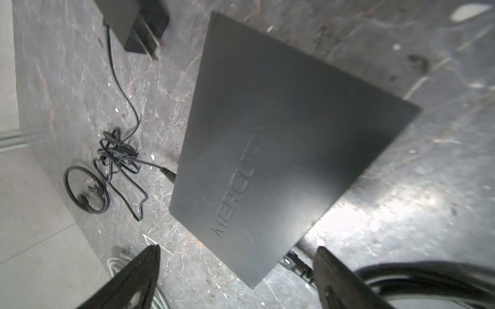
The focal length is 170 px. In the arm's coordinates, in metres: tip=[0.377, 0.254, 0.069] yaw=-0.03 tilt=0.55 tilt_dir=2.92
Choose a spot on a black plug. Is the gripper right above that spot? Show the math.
Black plug: pixel (138, 19)
Spot straight below the gripper: (258, 218)
Offset right in the image ≈ -0.098 m
Offset up in the image ≈ 0.120 m
Image right, in the arm's axes = (cos(yaw), sin(yaw)) = (cos(-0.03), sin(-0.03)) = (1.000, -0.030)
Image up, in the arm's axes = (-sin(yaw), cos(yaw)) = (0.030, 1.000)
Move = offset right · image right + offset up · image up = -0.098 · (1.000, -0.030) + 0.120 · (0.030, 1.000) = (-0.094, 0.123) m
Goal = tip + move = (0.377, 0.254) + (-0.094, 0.123) = (0.283, 0.377) m
Length of the move = √((-0.094)² + 0.123²) = 0.155 m
Lined up (within 0.02 m)? 0.155 ≥ 0.02, so no
